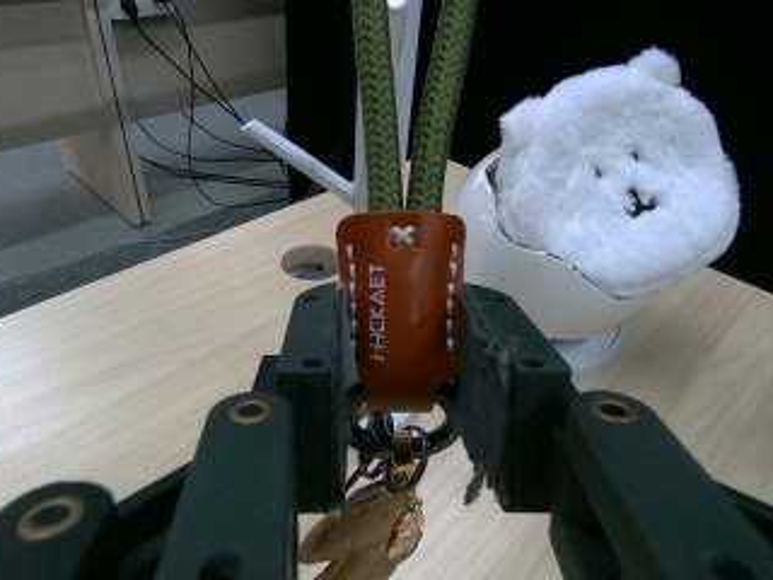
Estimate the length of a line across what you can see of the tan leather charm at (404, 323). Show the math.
Actual span: about 3.4 cm
Opposite edges: (399, 211), (409, 409)
Apparent span = sqrt((409 - 399)^2 + (409 - 211)^2) = 198 px
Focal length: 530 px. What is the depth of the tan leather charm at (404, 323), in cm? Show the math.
Depth = focal length * actual span / apparent span = 530 * 3.4 / 198 = 9.1 cm
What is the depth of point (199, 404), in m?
0.298
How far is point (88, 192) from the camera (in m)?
1.768
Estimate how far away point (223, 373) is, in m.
0.318
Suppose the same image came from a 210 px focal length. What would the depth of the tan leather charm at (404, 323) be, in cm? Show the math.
Depth = focal length * actual span / apparent span = 210 * 3.4 / 198 = 3.6 cm
